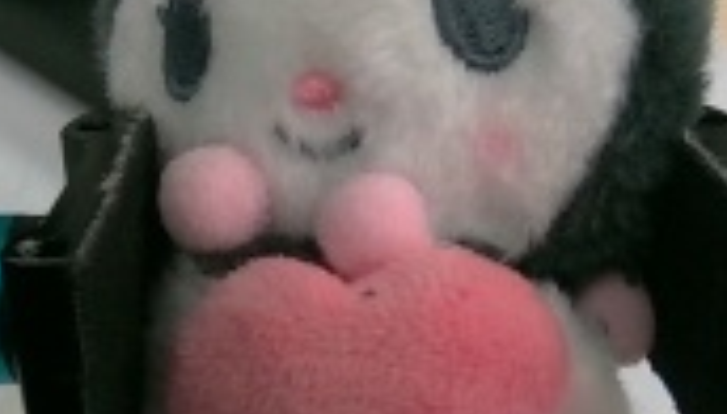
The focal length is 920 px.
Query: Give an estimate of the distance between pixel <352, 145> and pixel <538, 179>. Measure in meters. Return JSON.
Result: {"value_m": 0.02}
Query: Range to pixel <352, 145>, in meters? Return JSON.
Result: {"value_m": 0.09}
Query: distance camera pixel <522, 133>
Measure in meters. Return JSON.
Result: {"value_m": 0.09}
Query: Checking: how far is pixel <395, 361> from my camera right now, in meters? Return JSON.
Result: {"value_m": 0.08}
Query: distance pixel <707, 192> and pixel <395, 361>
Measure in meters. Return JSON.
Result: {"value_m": 0.04}
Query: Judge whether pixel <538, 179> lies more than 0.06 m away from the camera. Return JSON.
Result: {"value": true}
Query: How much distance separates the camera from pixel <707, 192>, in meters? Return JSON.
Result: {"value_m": 0.09}
